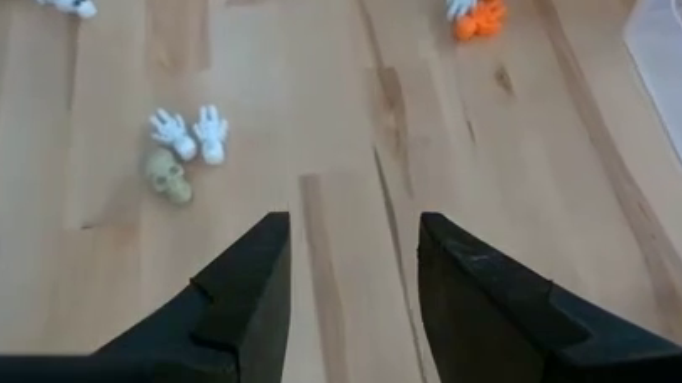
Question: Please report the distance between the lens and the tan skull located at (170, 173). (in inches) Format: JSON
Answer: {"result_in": 11.3}

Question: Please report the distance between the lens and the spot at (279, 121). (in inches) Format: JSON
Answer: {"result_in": 12.4}

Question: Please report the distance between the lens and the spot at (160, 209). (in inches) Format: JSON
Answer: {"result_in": 11.6}

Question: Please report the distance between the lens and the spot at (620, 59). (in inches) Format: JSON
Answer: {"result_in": 13.0}

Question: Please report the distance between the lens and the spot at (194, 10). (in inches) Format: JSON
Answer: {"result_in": 13.7}

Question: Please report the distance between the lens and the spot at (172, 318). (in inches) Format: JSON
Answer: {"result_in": 2.6}

